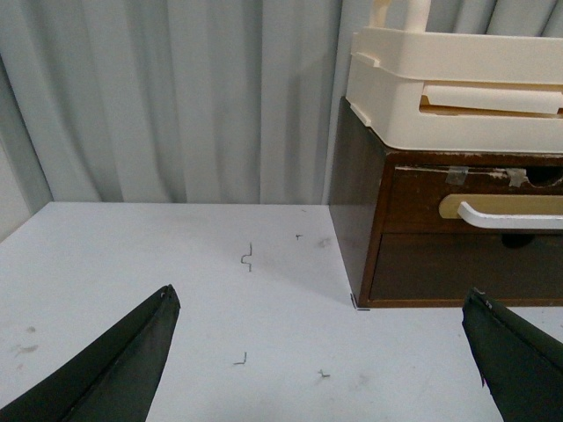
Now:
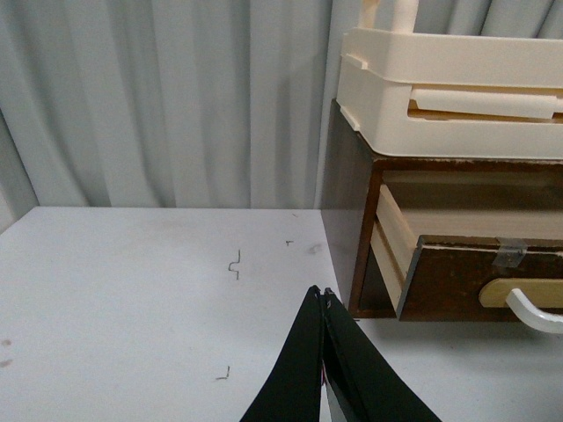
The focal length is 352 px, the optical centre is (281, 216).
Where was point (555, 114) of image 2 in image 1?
[560, 110]
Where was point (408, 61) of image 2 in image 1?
[420, 59]
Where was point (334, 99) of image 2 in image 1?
[344, 97]
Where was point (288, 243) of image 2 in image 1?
[297, 237]
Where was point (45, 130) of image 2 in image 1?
[61, 127]
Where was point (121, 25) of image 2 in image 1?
[137, 25]
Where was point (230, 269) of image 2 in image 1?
[242, 261]
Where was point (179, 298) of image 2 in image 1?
[195, 289]
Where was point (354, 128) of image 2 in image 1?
[366, 124]
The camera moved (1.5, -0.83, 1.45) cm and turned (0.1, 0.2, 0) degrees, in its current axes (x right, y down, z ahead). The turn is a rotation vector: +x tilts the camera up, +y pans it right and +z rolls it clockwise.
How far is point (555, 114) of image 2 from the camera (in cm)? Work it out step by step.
Match in image 1: (560, 110)
Lens distortion: small
Without the rotation = (560, 110) rotated by (-0.1, -0.2, 0) degrees = (558, 111)
Parallax in x = 558 - 555 = 3 px, too small to triangulate
Depth by eye ≈ 33.2 cm
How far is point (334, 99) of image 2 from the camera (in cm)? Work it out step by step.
Match in image 1: (344, 97)
Lens distortion: small
Without the rotation = (344, 97) rotated by (-0.1, -0.2, 0) degrees = (343, 98)
Parallax in x = 343 - 334 = 9 px, too small to triangulate
Depth by eye ≈ 53.3 cm
